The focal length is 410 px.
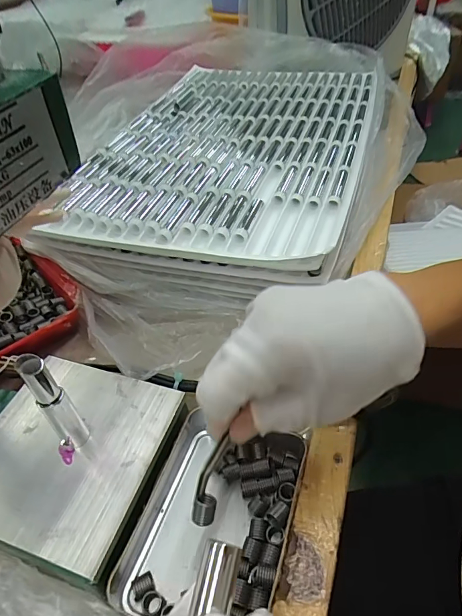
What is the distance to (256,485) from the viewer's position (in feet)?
0.930

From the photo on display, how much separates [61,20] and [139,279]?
0.996 m

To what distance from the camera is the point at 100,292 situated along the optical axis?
1.359 feet

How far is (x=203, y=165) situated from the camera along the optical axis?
0.464 m

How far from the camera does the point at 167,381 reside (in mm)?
337

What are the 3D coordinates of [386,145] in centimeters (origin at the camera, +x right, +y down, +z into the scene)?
(22.4, -23.4, 59.1)

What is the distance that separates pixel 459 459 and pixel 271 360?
951mm

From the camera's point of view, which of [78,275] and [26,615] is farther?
[78,275]

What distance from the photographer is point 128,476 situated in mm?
254

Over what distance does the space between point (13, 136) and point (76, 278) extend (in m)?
0.299

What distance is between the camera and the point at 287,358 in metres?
0.194

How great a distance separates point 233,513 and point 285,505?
40 millimetres

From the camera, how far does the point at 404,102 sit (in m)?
0.706

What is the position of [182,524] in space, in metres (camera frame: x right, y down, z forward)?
(-0.033, 0.147, 0.278)

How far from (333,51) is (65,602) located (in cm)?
77.8

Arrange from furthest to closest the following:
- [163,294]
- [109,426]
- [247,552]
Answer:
[163,294], [109,426], [247,552]

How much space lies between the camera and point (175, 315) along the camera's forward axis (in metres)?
0.408

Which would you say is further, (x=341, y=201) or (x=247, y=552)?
(x=341, y=201)

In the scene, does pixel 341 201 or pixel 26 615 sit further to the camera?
pixel 341 201

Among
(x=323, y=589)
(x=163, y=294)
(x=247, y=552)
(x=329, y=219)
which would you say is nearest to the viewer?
(x=323, y=589)

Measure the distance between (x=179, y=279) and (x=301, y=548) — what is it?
254 millimetres

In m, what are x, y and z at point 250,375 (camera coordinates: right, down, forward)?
(0.009, 0.032, 0.195)

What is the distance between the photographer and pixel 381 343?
20.6cm
